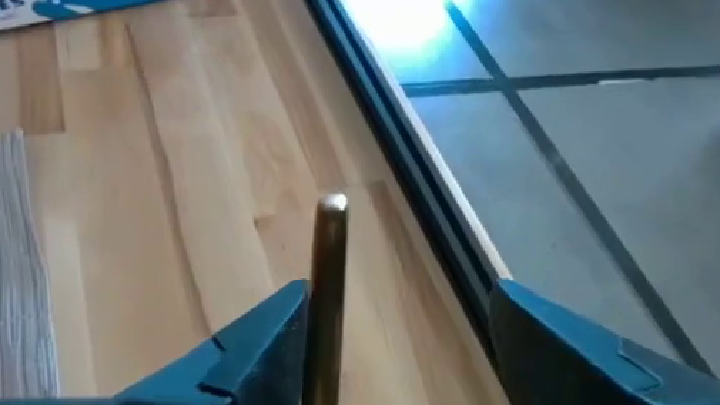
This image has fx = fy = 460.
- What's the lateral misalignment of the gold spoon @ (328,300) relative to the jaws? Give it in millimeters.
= left by 17
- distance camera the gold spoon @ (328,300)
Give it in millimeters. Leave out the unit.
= 90
